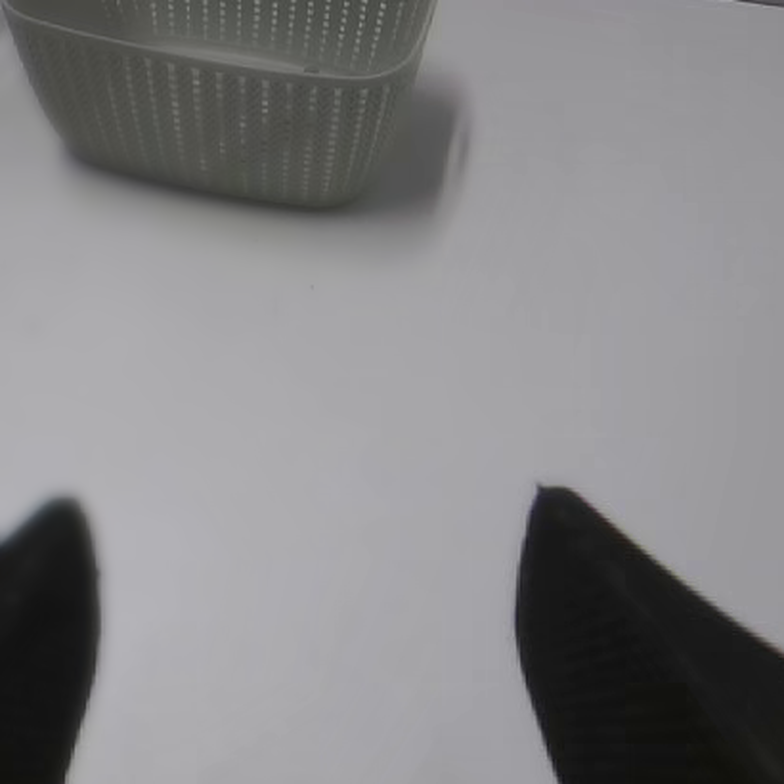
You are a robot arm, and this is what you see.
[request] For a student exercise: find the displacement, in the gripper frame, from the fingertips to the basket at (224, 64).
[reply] 3.3 cm to the left; 2.6 cm up; 33.6 cm forward
